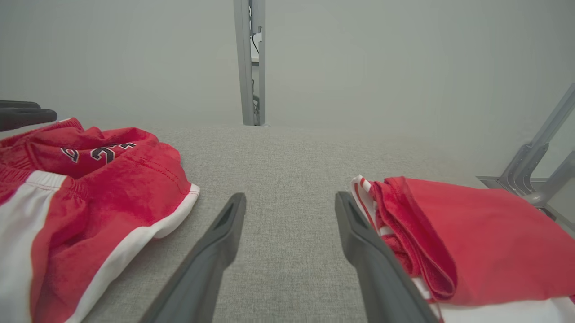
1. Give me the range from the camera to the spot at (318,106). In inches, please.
~26.3 inches
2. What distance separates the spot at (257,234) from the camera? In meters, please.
~0.186 meters
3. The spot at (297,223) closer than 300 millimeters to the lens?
yep
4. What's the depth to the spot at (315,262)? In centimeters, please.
~16.8 centimeters
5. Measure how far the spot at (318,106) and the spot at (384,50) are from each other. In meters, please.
~0.223 meters
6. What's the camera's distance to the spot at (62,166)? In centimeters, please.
~18.0 centimeters
